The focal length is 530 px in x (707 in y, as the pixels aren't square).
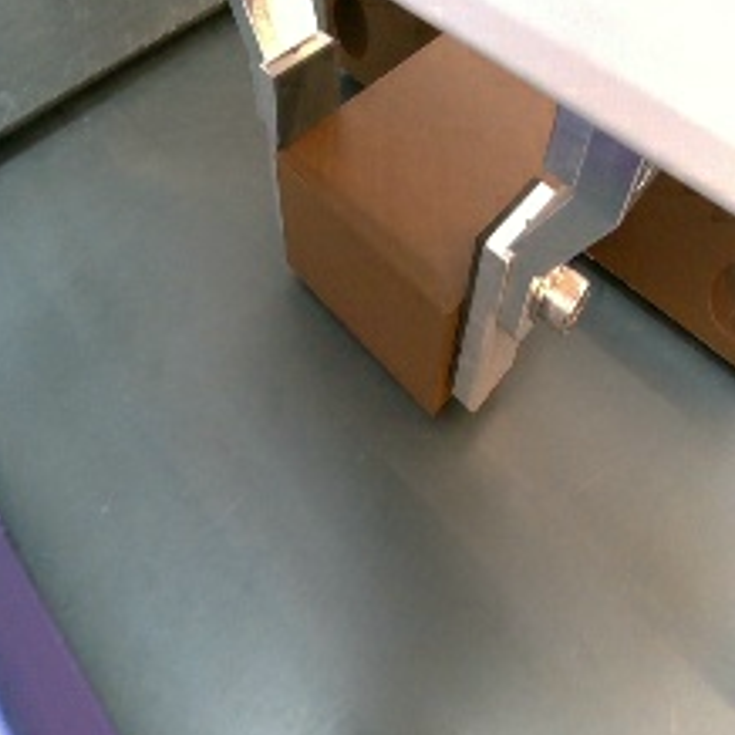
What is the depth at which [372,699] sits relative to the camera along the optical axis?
0.110 m

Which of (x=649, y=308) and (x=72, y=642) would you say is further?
(x=649, y=308)

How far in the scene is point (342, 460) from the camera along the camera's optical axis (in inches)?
5.38

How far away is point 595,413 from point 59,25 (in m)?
0.219

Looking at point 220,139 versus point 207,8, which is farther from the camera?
point 207,8

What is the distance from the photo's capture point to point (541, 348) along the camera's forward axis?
154 mm

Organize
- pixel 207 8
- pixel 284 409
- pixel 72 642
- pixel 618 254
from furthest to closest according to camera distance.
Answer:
pixel 207 8 > pixel 618 254 > pixel 284 409 > pixel 72 642

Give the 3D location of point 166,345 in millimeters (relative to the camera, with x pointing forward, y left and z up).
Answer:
(155, 60, 5)

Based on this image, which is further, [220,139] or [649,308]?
[220,139]

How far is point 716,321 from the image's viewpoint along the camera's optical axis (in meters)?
0.161

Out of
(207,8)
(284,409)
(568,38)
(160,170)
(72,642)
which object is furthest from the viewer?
(207,8)

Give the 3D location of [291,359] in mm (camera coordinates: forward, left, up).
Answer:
(152, 22, 2)

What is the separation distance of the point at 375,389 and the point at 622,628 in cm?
7.3

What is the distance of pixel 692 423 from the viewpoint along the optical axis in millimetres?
142

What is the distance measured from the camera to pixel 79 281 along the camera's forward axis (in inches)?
6.58

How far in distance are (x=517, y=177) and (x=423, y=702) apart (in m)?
0.108

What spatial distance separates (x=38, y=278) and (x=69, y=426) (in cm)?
5.0

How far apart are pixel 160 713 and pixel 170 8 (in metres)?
0.210

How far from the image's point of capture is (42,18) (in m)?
0.198

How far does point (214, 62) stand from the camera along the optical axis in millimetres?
228

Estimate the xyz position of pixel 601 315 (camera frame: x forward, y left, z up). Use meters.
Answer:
(0.160, -0.070, 0.012)

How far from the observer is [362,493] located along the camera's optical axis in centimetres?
13.2

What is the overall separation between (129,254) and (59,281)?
2.3 cm
